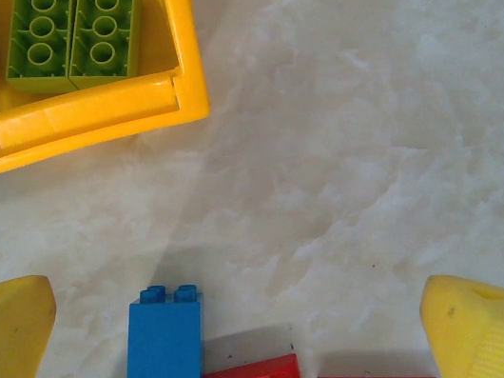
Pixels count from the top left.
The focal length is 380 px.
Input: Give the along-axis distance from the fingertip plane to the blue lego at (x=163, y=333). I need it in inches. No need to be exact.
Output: 2 in.
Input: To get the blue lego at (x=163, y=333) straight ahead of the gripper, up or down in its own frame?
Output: Down.
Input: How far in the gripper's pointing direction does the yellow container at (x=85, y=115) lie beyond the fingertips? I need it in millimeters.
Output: 99 mm.
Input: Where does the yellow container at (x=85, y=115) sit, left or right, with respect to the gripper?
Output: Left.
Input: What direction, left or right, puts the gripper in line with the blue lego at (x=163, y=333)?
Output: Left.
